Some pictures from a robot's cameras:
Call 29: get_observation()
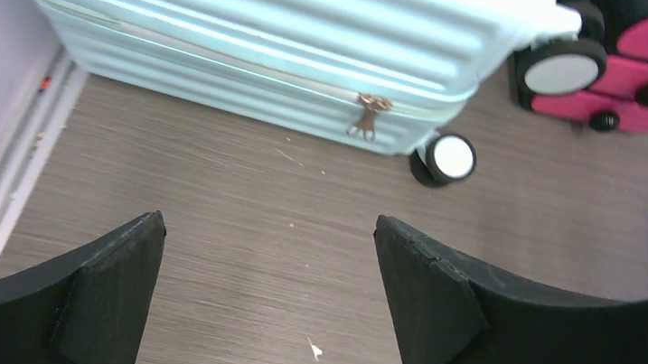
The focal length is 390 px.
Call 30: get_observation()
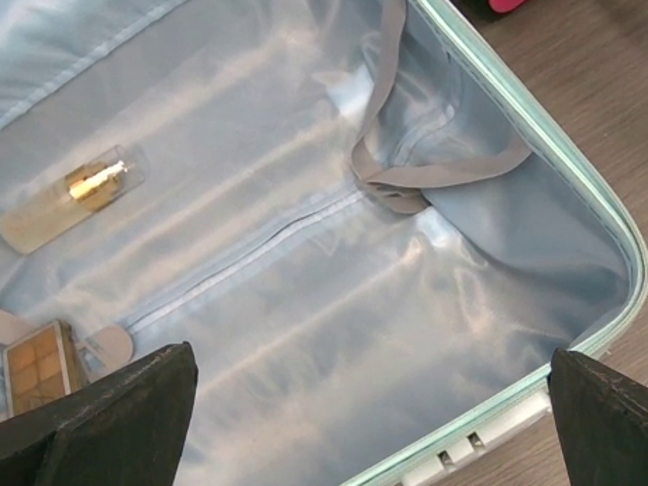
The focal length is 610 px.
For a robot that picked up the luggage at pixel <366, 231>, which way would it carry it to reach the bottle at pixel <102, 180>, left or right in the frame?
left
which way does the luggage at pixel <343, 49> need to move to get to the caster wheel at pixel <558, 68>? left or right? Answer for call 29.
right
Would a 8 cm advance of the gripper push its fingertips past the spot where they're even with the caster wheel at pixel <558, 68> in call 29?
nope
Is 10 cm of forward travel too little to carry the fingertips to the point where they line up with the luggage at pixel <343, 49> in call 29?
yep
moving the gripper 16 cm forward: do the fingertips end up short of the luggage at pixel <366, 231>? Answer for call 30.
yep
